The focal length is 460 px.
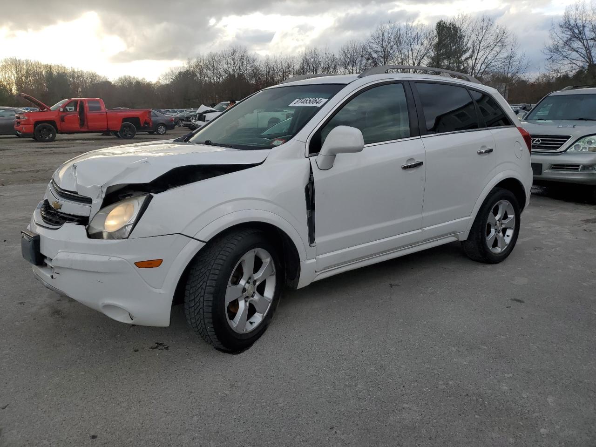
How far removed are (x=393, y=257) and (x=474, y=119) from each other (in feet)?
5.11

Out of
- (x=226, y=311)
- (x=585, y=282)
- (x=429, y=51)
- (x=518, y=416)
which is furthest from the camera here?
(x=429, y=51)

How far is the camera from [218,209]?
2.64 m

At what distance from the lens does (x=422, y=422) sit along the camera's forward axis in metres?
2.24

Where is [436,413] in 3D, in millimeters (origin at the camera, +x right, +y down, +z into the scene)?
(692, 947, 2299)

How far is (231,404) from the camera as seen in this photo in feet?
7.84

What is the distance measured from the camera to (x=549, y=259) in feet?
15.4

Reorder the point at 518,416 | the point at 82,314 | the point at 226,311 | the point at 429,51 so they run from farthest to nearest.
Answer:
the point at 429,51 → the point at 82,314 → the point at 226,311 → the point at 518,416

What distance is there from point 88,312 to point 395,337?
7.27 feet

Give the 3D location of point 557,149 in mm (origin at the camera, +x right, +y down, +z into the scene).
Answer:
(4252, -1211, 7574)

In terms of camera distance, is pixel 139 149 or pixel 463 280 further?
pixel 463 280

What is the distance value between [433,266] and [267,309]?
2.06m

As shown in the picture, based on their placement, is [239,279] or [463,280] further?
[463,280]

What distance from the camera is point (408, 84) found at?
380 cm

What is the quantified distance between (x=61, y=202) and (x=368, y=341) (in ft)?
6.95

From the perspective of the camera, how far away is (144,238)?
2.46 meters

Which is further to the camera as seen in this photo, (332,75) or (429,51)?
(429,51)

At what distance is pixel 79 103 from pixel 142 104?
51.7 meters

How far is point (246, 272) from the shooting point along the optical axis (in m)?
2.87

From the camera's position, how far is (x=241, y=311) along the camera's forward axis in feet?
9.34

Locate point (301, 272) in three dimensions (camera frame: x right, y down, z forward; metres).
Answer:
(0.02, 0.33, 3.11)

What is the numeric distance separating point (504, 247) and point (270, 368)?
2916 mm

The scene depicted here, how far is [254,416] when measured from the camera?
7.51ft
